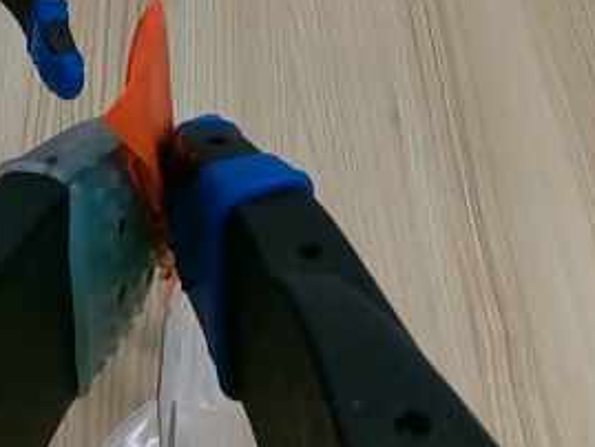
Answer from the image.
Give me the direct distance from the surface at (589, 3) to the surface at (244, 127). 284 millimetres
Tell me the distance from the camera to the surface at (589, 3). 614 millimetres
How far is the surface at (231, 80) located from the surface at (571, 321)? 235 millimetres
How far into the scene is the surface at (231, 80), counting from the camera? 510 millimetres
